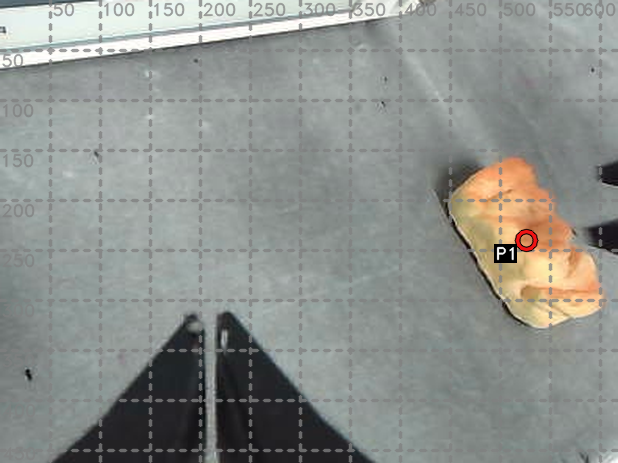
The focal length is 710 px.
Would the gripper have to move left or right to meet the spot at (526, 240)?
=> Right.
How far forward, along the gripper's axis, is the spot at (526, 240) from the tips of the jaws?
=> About 27.5 centimeters.
